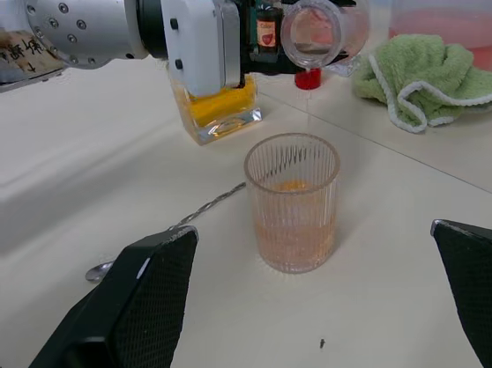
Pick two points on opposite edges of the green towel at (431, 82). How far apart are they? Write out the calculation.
True size ≈ 12.1 cm
Edge pixels: (402, 128), (457, 44)
Size in pixels = √((457 - 402)² + (128 - 44)²) = 100 px
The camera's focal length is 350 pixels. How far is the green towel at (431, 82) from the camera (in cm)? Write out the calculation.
Distance from the camera = focal length · true size / size in pixels = 350 · 12.1 / 100 = 42.4 cm
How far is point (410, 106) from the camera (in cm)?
39.6
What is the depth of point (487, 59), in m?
0.474
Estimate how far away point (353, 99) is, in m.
0.469
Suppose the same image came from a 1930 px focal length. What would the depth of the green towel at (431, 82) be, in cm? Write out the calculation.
Distance from the camera = focal length · true size / size in pixels = 1930 · 12.1 / 100 = 233.5 cm
